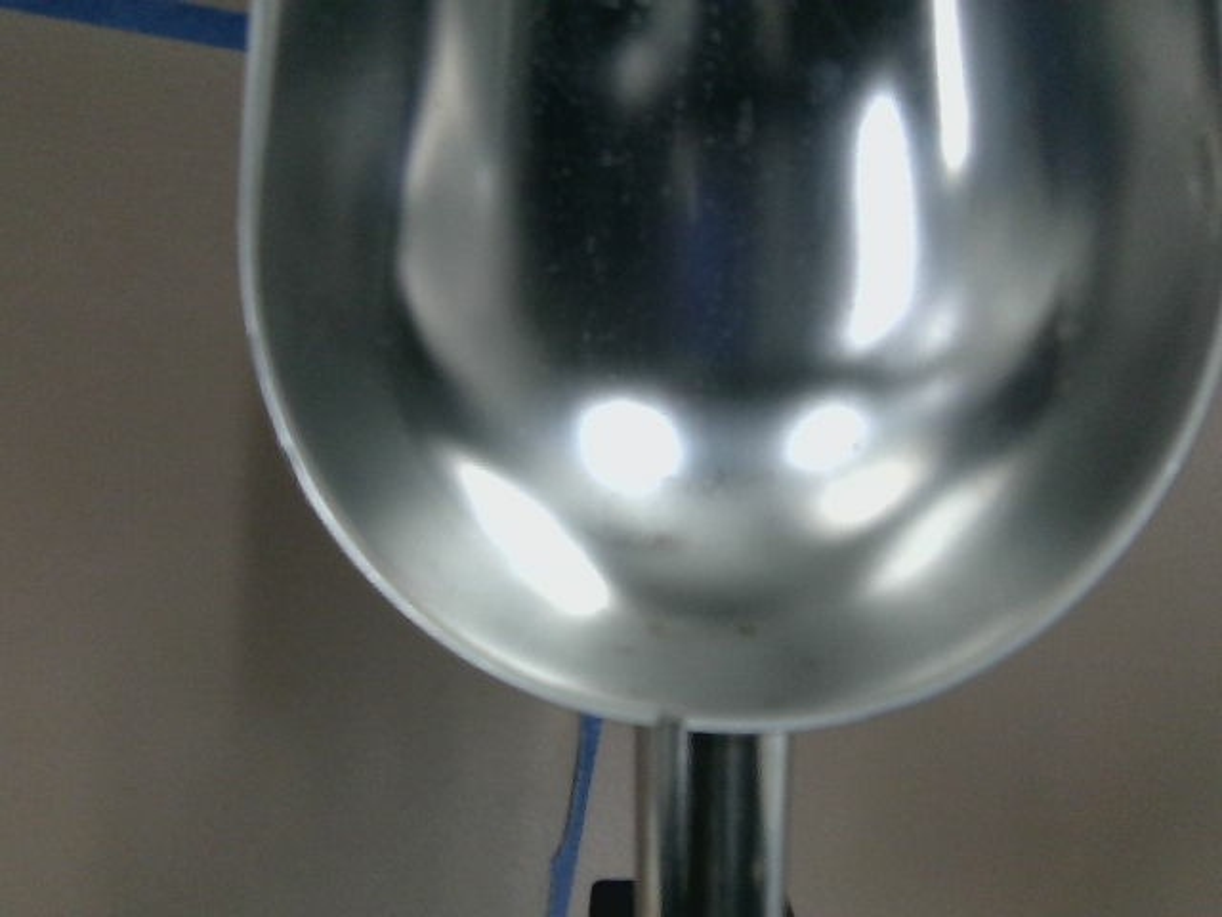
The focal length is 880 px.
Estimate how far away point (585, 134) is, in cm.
11.9
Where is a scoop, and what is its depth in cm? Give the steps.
Location: (732, 362)
Edges: (291, 458), (1180, 458)
Span in the image = 1180 - 291 = 889 px
Real span ~ 11.2 cm
Distance from the camera = focal length * real span / span in the image = 880 * 11.2 / 889 = 11.1 cm
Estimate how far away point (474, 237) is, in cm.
12.0
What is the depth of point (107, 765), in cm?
28.5
